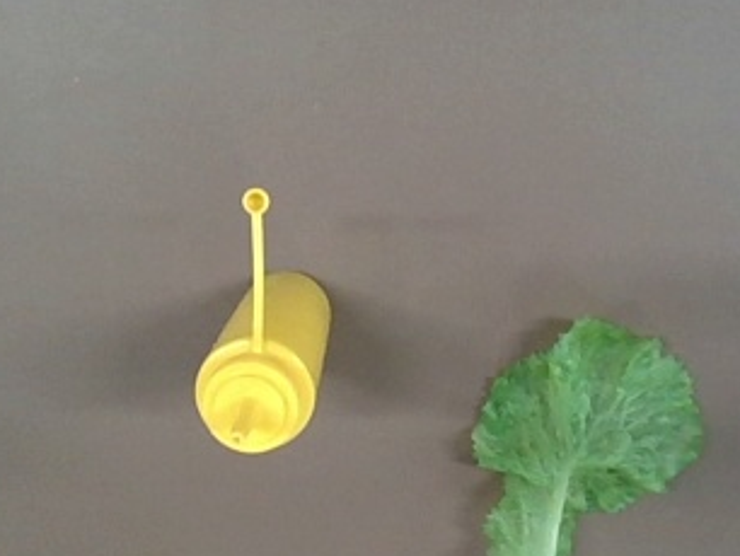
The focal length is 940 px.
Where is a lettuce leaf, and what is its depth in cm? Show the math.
Position in the image: (588, 424)
Endpoints: (489, 544), (660, 343)
Size in pixels = √((660 - 489)² + (544 - 343)²) = 264 px
True size ≈ 14.3 cm
Depth = focal length × true size / size in pixels = 940 × 14.3 / 264 = 50.9 cm
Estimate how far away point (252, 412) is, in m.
0.36
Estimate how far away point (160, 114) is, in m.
0.48
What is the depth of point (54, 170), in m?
0.48
